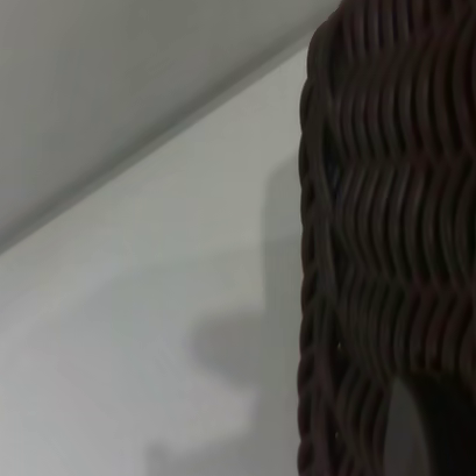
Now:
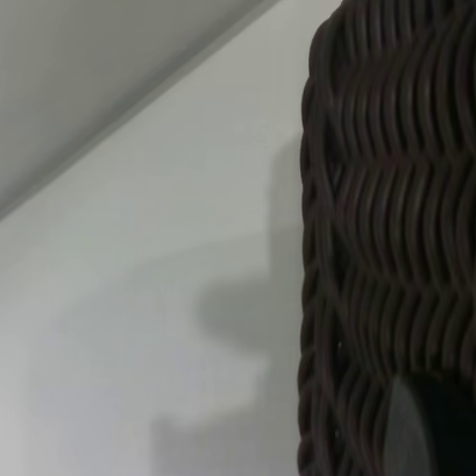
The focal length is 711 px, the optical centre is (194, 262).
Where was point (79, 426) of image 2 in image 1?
[66, 444]
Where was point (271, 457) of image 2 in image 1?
out of view
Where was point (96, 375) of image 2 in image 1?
[86, 393]
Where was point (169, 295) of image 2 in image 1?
[165, 317]
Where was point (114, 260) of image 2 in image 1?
[113, 279]
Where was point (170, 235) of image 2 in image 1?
[171, 258]
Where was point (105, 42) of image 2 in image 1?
[120, 65]
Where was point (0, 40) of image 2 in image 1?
[18, 56]
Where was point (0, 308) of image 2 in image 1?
out of view
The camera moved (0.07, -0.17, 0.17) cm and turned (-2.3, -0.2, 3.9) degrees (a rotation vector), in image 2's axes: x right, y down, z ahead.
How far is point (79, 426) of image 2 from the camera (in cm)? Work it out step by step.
In image 1: (66, 444)
Lens distortion: small
Without the rotation = (66, 444) rotated by (2.3, 0.2, -3.9) degrees = (81, 422)
Disparity in y = 422 - 426 = -4 px, too small to triangulate
Estimated depth ~ 34.3 cm
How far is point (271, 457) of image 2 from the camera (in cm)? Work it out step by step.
In image 1: out of view, so can't triangulate
Estimated depth ~ 32.2 cm
